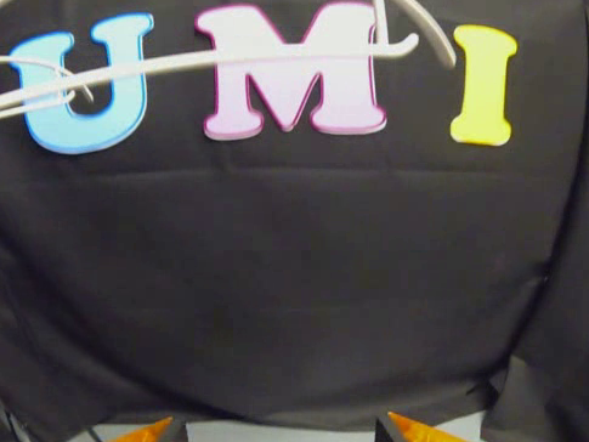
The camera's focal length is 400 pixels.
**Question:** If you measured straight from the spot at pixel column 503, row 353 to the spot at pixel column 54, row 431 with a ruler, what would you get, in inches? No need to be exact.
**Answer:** 62in

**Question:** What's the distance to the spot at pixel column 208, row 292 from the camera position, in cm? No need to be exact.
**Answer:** 85cm

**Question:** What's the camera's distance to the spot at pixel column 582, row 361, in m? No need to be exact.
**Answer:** 0.84m

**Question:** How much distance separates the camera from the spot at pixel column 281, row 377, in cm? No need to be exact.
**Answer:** 98cm

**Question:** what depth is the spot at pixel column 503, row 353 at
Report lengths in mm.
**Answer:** 1080mm

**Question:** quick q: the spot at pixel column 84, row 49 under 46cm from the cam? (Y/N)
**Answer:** N

